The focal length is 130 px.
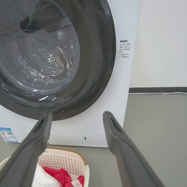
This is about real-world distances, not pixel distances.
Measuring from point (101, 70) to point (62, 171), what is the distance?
40.5 centimetres

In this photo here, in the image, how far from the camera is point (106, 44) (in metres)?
0.32

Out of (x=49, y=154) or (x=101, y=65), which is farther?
(x=49, y=154)

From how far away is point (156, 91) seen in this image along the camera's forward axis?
3.139 ft

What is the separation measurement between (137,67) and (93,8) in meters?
0.65

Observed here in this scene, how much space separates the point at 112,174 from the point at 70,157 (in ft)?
0.62

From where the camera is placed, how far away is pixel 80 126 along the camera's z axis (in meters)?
0.54

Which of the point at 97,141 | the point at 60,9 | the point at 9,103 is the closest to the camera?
the point at 60,9

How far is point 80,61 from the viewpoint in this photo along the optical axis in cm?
36.4

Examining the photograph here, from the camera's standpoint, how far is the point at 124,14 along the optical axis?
0.31m

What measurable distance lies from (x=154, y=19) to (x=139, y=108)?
19.41 inches

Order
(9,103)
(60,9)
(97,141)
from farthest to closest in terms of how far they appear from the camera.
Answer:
(97,141) > (9,103) > (60,9)

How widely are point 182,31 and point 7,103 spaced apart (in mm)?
939

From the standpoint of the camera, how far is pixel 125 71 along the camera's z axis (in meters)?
0.40

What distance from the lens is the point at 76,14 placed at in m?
0.30

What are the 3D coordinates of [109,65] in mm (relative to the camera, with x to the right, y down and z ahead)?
(43, -75, 353)

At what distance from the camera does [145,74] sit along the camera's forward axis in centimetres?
89.9

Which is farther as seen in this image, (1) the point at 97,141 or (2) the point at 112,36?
(1) the point at 97,141

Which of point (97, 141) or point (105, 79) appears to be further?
point (97, 141)

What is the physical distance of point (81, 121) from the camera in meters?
0.52

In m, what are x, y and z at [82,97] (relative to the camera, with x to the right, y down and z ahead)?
(-0.036, 0.012, 0.417)

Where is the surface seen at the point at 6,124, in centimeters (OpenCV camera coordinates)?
(-41.6, 15.0, 55.7)

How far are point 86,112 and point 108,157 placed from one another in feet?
0.78
